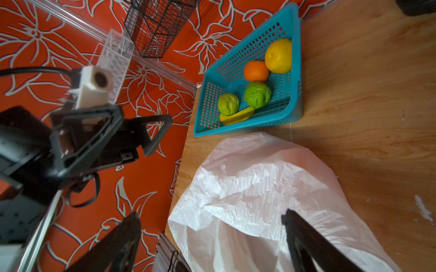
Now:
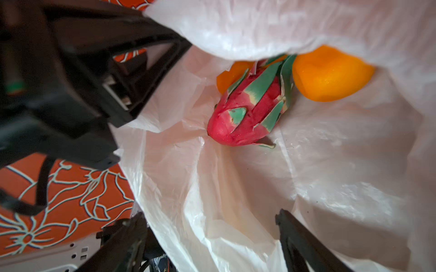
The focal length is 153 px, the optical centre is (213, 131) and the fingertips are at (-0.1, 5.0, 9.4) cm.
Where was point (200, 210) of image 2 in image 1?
[222, 266]
